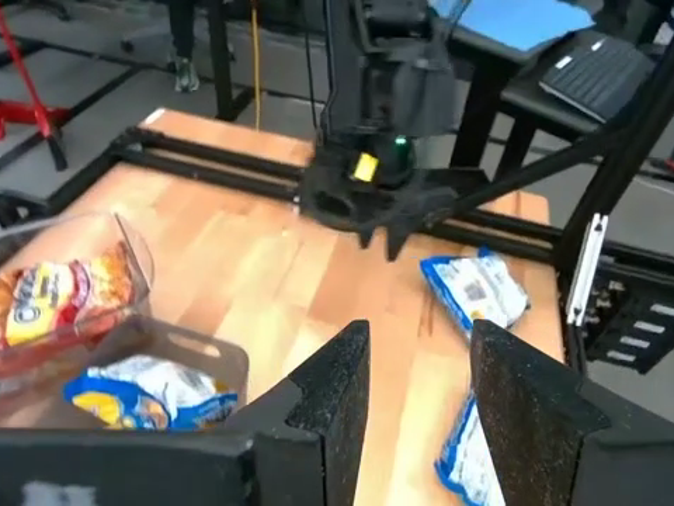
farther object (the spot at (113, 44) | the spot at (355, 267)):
the spot at (113, 44)
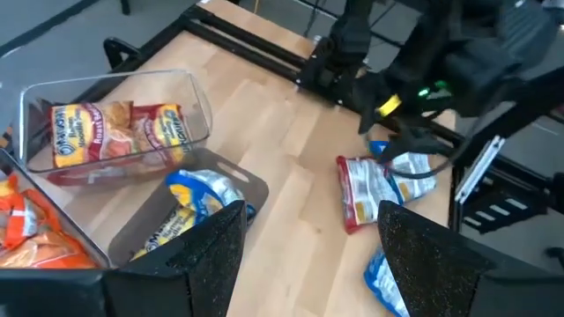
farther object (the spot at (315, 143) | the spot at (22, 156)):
the spot at (315, 143)
